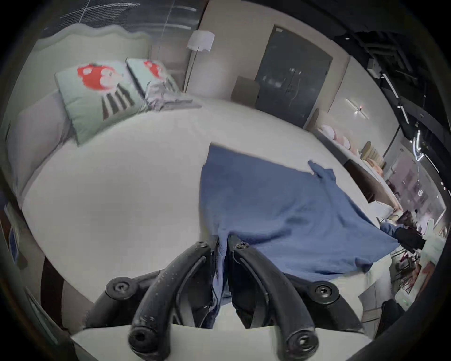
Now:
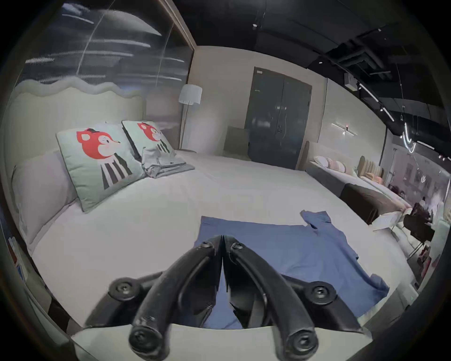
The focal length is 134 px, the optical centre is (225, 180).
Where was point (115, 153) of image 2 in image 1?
[118, 84]
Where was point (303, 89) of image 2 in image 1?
[323, 59]
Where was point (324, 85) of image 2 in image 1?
[345, 61]
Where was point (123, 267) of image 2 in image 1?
[115, 191]
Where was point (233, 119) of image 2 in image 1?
[243, 71]
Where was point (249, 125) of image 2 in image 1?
[259, 80]
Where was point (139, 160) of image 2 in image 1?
[143, 96]
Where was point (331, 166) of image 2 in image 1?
[337, 139]
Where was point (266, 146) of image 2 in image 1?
[274, 103]
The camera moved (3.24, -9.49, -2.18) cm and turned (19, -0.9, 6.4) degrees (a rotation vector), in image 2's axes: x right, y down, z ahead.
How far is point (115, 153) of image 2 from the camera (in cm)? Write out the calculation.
Same point in image 1: (118, 84)
Lens distortion: too large to triangulate
Depth ~ 48.7 cm
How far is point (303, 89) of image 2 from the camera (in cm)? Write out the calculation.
Same point in image 1: (323, 59)
Lens distortion: too large to triangulate
Depth ~ 228.0 cm
